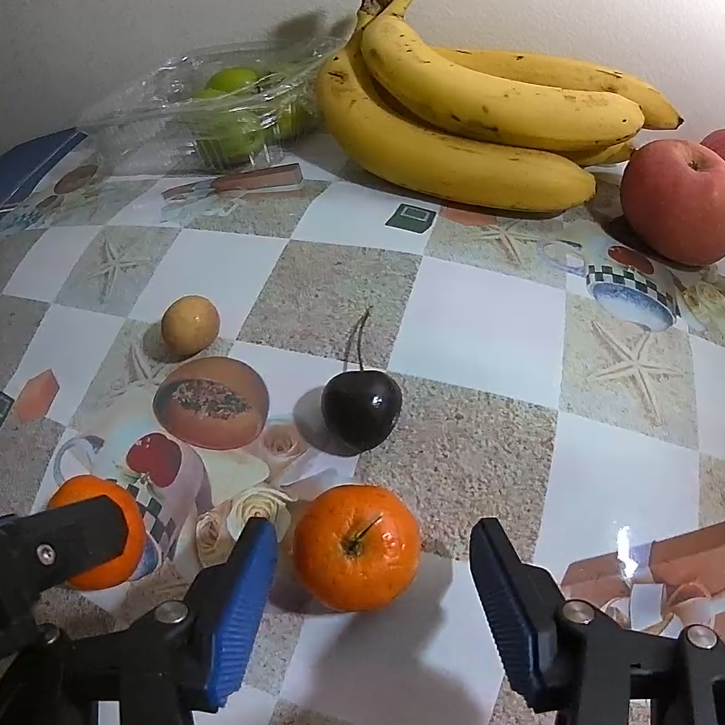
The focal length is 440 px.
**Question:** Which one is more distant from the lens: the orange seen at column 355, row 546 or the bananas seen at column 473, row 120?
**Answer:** The bananas

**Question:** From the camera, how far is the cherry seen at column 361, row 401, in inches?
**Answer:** 5.6 in

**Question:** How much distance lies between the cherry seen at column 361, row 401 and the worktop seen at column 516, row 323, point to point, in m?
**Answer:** 0.078 m

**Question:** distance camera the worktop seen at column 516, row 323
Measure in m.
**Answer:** 0.174 m

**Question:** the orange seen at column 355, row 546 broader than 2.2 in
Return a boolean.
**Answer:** False

